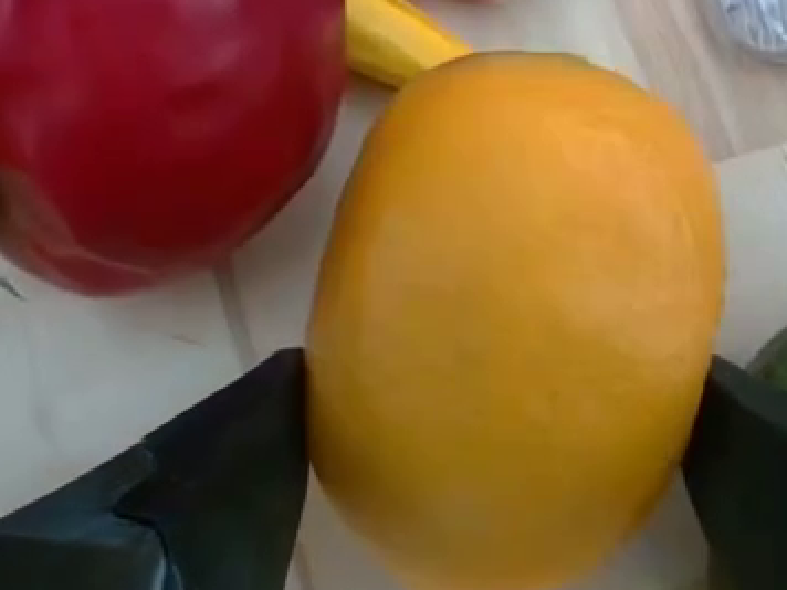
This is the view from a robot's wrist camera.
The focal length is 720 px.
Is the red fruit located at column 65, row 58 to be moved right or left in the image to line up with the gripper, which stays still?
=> right
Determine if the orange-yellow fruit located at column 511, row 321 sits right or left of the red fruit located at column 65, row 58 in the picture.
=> right
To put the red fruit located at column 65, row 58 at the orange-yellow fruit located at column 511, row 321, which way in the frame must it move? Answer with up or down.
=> down
